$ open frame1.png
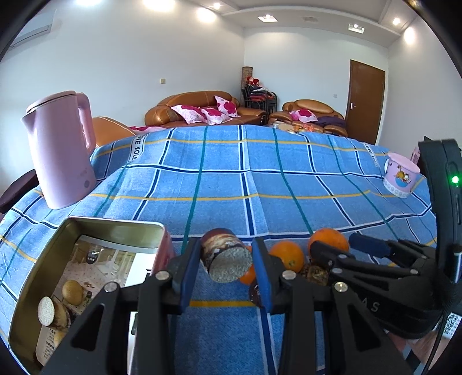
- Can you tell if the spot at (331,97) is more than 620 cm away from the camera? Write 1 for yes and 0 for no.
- 0
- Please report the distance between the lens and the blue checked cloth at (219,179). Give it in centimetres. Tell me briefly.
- Roughly 30.6 cm.
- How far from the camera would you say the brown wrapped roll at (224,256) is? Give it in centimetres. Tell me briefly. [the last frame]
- Depth: 10.8 cm.
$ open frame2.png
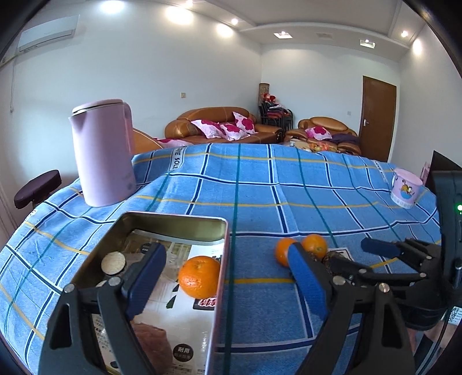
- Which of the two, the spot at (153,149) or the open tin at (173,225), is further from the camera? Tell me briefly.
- The more distant is the spot at (153,149).
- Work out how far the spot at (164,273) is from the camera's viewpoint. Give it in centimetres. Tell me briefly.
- Estimated at 18.6 cm.
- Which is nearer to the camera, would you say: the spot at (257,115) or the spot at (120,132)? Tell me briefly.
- The spot at (120,132), by the look of it.
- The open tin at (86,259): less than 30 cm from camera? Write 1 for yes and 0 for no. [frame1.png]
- 1
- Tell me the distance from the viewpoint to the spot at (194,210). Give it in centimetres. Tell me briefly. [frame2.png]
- The depth is 29.8 cm.
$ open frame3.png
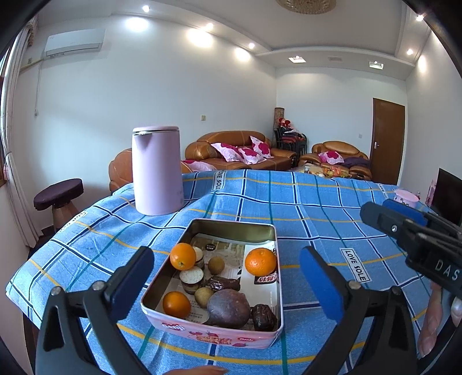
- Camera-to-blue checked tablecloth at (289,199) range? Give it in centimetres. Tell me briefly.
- About 48.1 cm from the camera.
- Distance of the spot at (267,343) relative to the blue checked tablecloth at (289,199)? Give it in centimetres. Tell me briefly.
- Approximately 40.5 cm.
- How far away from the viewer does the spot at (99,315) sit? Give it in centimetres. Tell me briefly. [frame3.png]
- About 4.2 cm.
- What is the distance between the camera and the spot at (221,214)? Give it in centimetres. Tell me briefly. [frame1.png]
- The spot at (221,214) sits about 23.2 cm away.
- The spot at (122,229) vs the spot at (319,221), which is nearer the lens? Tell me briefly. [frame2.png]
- It looks like the spot at (122,229) is nearer.
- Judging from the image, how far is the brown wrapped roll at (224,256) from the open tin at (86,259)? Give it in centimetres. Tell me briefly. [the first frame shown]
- 17.9 cm
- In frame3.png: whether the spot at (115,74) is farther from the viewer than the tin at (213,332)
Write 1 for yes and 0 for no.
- 1
